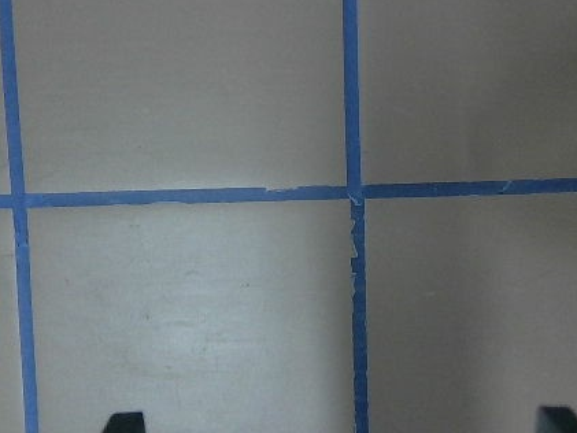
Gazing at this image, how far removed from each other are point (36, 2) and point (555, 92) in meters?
0.36

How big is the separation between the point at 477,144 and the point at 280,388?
0.729ft

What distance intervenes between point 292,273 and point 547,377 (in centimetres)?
19.5

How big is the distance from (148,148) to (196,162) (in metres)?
0.04

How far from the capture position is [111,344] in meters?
0.46

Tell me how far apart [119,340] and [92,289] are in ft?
0.14

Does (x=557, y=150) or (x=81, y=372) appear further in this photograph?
(x=81, y=372)

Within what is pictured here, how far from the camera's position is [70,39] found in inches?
17.27

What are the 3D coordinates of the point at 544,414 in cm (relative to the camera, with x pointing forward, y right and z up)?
(14.3, 5.7, -4.4)

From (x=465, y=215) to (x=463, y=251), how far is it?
0.083 feet

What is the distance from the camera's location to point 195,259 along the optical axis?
0.45m

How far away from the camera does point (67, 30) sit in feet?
1.44

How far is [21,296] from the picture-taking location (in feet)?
1.51

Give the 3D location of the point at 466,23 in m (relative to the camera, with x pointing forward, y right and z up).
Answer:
(0.429, 0.121, 0.131)

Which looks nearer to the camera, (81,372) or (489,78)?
(489,78)

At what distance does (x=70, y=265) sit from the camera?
45.7 cm

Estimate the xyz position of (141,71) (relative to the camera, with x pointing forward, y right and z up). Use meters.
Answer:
(0.440, -0.102, 0.101)

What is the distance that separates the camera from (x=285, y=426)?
466mm

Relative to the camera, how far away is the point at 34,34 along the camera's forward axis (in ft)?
1.44

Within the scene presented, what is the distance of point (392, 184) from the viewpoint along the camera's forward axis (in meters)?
0.44

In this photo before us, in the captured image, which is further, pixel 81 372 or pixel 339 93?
pixel 81 372
